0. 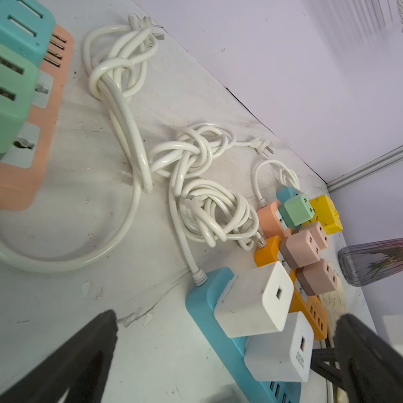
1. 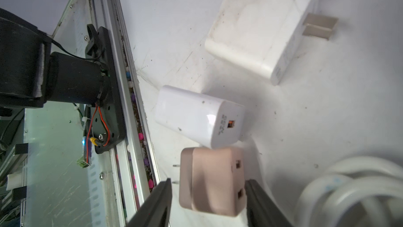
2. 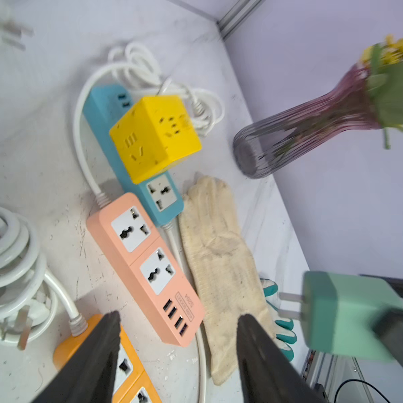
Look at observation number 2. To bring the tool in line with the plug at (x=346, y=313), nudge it right.
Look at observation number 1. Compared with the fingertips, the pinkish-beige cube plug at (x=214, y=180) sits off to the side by 0.2 inches right.
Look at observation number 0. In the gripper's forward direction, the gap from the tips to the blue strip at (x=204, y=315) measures 3.2 inches.
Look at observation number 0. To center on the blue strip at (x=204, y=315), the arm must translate left.
